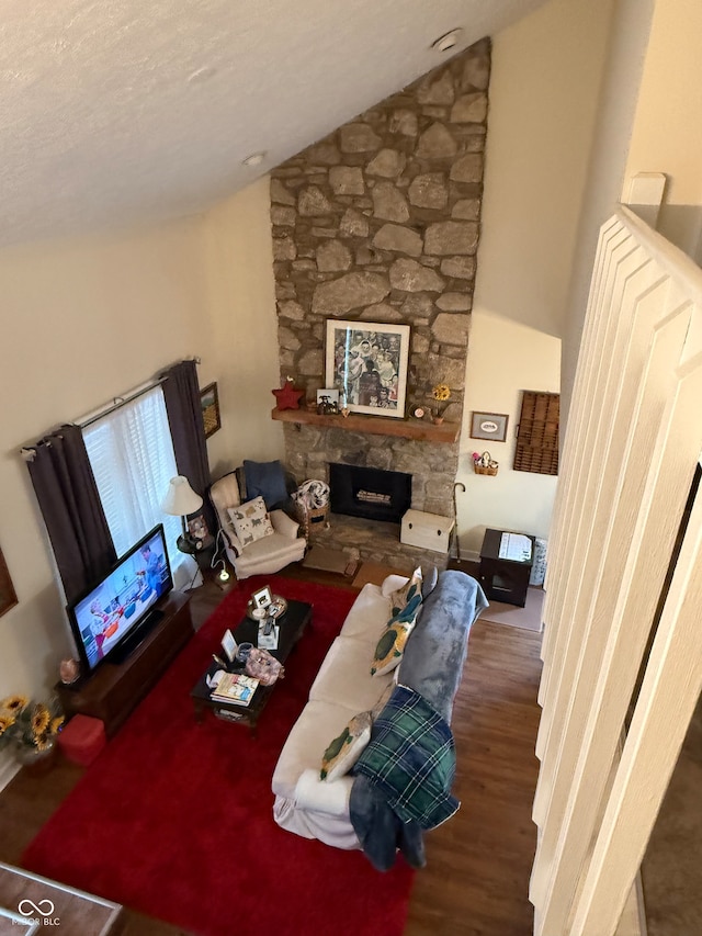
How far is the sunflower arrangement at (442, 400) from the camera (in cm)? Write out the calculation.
Edges: (438, 384), (442, 416)
True span: about 25.9 cm
Apparent span = sqrt((442 - 438)^2 + (416 - 384)^2) = 32 px
Focal length: about 610 px
Depth = focal length * true span / apparent span = 610 * 25.9 / 32 = 493.7 cm
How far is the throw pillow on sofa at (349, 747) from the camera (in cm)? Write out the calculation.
Edges: (369, 712), (324, 780)
True span: about 40.3 cm
Apparent span = sqrt((369 - 324)^2 + (780 - 712)^2) = 82 px
Depth = focal length * true span / apparent span = 610 * 40.3 / 82 = 299.8 cm
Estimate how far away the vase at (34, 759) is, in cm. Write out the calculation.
Edges: (17, 758), (56, 758)
True span: about 23.4 cm
Apparent span = 56 - 17 = 39 px
Depth = focal length * true span / apparent span = 610 * 23.4 / 39 = 366.0 cm
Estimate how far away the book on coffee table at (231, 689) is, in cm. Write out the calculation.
Edges: (211, 685), (255, 693)
True span: about 27.9 cm
Apparent span = sqrt((255 - 211)^2 + (693 - 685)^2) = 45 px
Depth = focal length * true span / apparent span = 610 * 27.9 / 45 = 378.2 cm
